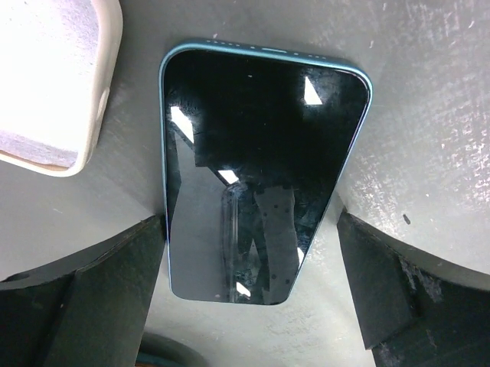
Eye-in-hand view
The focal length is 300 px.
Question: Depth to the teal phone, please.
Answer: around 106 millimetres

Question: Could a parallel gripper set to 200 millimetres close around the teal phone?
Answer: yes

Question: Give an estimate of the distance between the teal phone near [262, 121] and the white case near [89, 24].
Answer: around 61 millimetres

